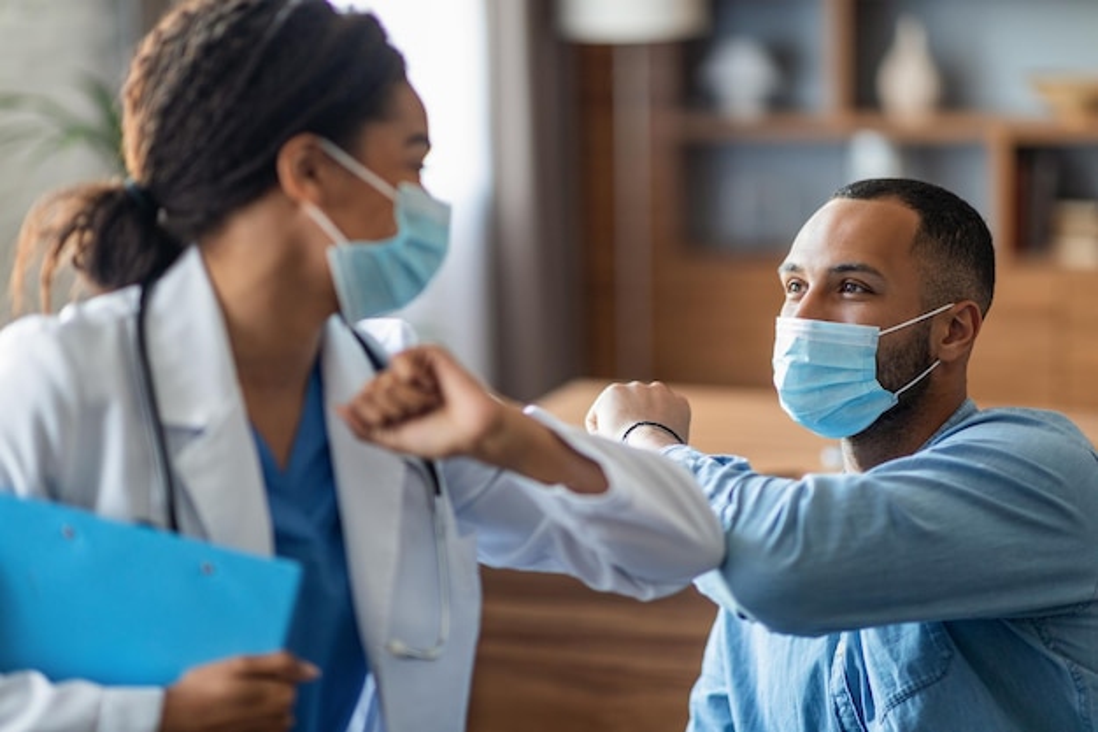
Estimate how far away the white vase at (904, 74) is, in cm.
521.5
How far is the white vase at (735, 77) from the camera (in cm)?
539.1
